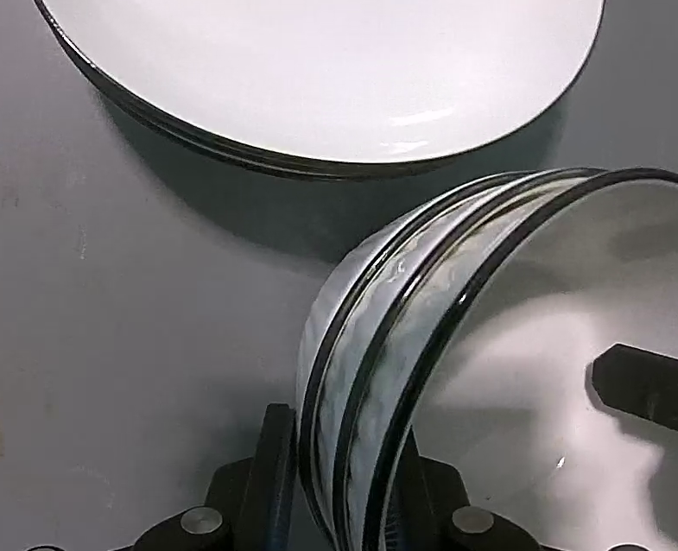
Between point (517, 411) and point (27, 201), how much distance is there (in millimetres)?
152

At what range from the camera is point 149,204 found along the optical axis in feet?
0.466

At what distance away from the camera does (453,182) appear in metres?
0.163

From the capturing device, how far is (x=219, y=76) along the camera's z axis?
130 millimetres

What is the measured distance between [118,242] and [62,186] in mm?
24

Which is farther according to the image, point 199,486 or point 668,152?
point 668,152

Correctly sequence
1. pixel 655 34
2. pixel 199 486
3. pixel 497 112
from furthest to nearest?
pixel 655 34, pixel 199 486, pixel 497 112

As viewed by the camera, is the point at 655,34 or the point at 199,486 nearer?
the point at 199,486

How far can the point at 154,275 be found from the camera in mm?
143

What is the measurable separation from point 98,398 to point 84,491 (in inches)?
1.23

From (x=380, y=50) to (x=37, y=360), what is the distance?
134mm

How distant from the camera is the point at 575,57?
119 mm

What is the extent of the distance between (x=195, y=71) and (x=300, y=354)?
0.082 m

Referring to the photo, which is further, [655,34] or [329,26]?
[655,34]

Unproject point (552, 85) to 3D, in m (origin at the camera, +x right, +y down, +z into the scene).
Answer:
(0.054, -0.048, 0.120)

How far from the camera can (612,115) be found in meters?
0.180

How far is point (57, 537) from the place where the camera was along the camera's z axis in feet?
0.446

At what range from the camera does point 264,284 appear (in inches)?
5.94

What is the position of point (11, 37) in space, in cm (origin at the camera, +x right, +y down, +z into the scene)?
(-10.0, -7.4, 12.9)

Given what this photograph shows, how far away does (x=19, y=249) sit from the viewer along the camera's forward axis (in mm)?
133

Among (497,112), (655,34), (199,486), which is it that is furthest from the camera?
(655,34)

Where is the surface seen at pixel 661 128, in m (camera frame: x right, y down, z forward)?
(0.135, -0.062, 0.187)

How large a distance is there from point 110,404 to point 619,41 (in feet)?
0.750
